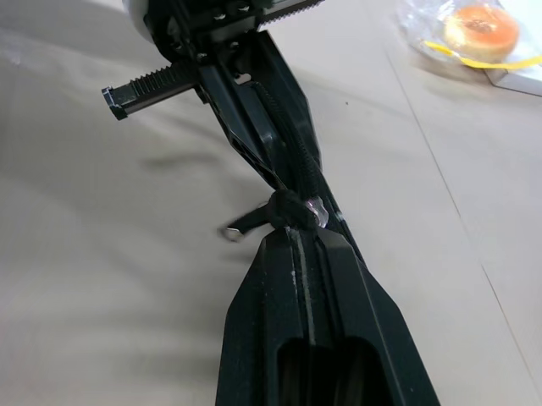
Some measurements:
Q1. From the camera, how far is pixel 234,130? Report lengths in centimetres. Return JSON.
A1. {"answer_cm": 13.6}

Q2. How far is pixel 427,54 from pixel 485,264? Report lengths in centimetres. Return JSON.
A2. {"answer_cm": 29.7}

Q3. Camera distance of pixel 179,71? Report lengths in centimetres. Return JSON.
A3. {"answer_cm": 15.2}

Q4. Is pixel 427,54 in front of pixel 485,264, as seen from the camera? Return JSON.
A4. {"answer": false}

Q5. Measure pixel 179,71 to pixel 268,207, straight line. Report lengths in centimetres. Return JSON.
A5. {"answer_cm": 8.7}

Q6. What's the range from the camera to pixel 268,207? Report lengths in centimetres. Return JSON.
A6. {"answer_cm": 10.6}

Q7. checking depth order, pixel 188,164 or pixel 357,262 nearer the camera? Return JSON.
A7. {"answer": "pixel 357,262"}

